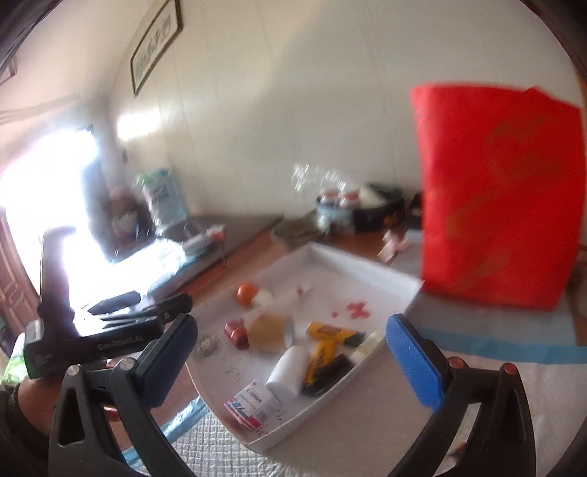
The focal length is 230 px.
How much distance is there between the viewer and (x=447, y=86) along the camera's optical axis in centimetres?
15.1

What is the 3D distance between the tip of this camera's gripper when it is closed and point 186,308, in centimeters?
10.1

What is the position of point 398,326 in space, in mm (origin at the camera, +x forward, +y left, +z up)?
(98, -53, -39)

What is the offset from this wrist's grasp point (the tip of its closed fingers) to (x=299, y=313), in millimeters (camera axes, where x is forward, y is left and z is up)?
(212, -12, -66)

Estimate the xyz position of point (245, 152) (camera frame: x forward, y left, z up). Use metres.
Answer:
(1.004, 0.221, 0.456)

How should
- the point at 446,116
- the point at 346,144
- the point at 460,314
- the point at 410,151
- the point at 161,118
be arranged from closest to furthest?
the point at 446,116 → the point at 460,314 → the point at 410,151 → the point at 346,144 → the point at 161,118

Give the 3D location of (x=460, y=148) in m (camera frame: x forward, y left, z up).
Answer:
(0.180, -0.187, 0.110)

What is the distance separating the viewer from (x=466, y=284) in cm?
24.2

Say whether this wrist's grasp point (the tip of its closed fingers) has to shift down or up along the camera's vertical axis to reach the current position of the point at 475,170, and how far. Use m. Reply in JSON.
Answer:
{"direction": "up", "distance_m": 0.123}

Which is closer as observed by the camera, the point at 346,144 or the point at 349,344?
the point at 349,344

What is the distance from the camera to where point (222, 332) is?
335 mm

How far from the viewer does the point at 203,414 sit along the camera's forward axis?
205 mm

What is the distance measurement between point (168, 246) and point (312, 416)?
1071 millimetres

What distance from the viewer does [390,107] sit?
550mm

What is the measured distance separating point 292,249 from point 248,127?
70.0 centimetres

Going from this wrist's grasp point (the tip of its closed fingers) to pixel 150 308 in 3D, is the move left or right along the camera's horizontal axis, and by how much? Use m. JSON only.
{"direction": "left", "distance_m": 0.106}

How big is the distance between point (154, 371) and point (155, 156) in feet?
6.980

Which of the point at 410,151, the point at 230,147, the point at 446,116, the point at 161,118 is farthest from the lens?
the point at 161,118

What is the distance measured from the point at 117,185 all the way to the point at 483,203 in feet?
12.465

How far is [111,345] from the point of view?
0.328 feet

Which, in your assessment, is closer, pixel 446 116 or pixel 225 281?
pixel 446 116

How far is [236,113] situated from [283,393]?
3.586 ft

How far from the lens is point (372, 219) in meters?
0.514

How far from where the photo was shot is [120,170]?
245.4cm

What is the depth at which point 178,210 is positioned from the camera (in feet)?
5.216

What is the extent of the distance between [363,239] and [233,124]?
2.800 ft
